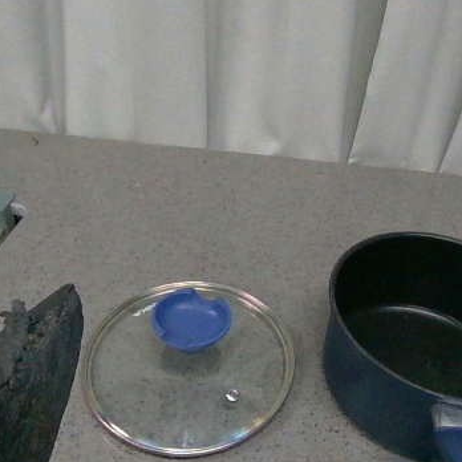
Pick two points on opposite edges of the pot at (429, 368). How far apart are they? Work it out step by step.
Real size: about 17.6 cm
Edges: (427, 460), (434, 235)
Size in pixels = sqrt((434 - 427)^2 + (460 - 235)^2) = 225 px
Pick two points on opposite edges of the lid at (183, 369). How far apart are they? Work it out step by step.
Real size: about 16.4 cm
Edges: (85, 369), (294, 369)
Size in pixels = 294 - 85 = 209 px
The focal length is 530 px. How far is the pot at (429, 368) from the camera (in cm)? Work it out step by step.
Depth = focal length * real size / size in pixels = 530 * 17.6 / 225 = 41.5 cm
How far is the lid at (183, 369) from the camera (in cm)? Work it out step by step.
Depth = focal length * real size / size in pixels = 530 * 16.4 / 209 = 41.6 cm
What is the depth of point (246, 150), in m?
0.743
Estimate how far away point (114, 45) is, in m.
0.672
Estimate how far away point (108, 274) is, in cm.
51.4
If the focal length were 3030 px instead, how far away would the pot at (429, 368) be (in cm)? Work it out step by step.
Depth = focal length * real size / size in pixels = 3030 * 17.6 / 225 = 237.0 cm
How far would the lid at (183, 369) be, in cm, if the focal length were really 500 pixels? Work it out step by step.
Depth = focal length * real size / size in pixels = 500 * 16.4 / 209 = 39.2 cm
